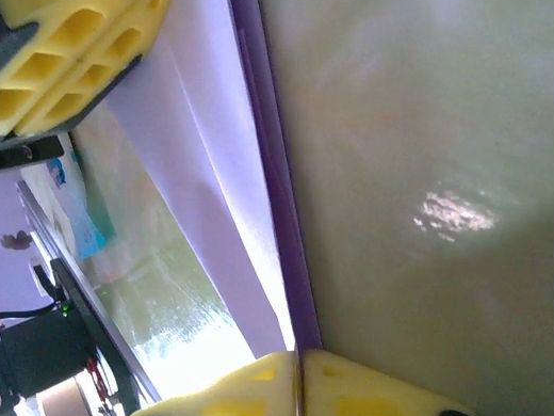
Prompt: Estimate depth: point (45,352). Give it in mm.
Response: 347 millimetres

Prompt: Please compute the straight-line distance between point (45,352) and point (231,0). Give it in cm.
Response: 36.2 centimetres

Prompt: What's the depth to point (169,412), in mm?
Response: 66 millimetres

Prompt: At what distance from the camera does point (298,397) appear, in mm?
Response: 79 millimetres

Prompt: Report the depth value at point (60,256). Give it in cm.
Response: 44.1 centimetres

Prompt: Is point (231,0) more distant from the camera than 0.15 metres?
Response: no

